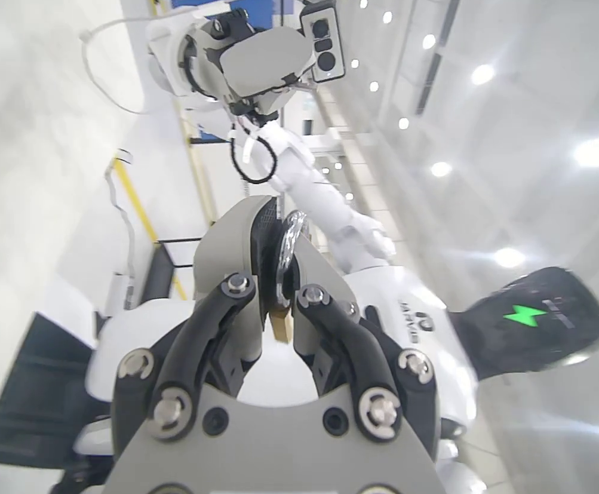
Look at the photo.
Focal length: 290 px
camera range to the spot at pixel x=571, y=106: 405.9 cm
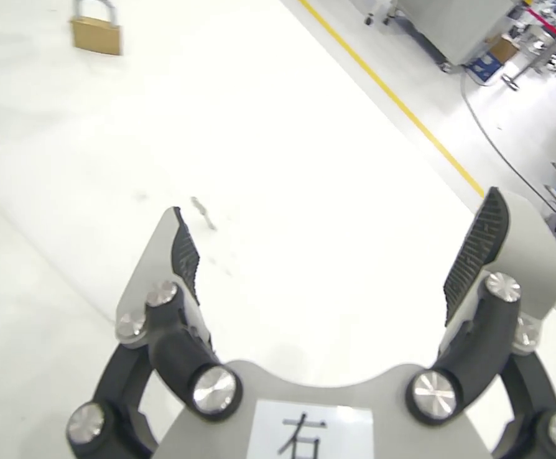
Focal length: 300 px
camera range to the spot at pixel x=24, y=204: 23.0 cm
